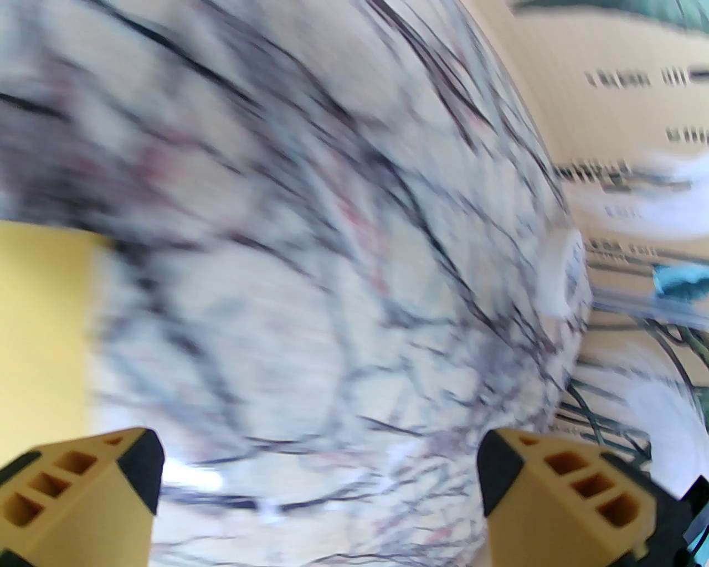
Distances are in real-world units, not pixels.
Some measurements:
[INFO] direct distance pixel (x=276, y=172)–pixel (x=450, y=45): 0.200 m.
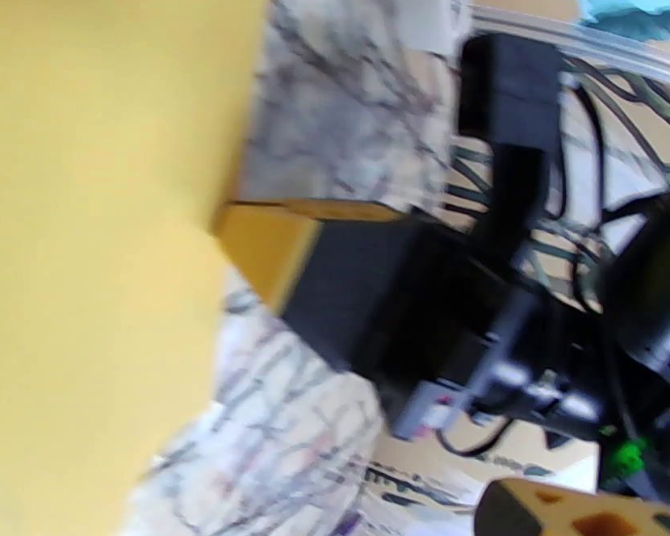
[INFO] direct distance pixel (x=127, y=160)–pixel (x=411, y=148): 0.351 m.
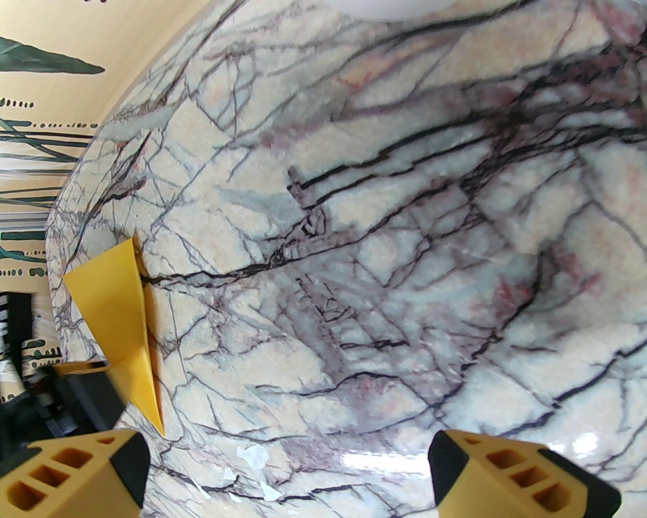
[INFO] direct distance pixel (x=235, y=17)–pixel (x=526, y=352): 0.290 m.
